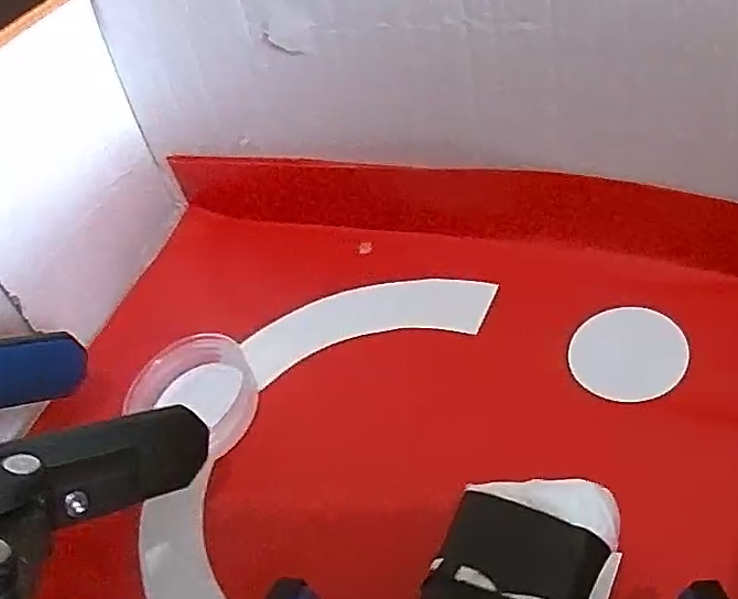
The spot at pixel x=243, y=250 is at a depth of 9.5in.
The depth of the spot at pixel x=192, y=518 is 6.5in.
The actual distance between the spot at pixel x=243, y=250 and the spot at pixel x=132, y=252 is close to 1.8in.
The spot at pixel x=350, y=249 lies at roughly 8.9in from the camera.
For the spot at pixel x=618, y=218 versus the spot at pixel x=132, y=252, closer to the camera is the spot at pixel x=618, y=218.
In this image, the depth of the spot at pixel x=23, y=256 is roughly 8.2in.
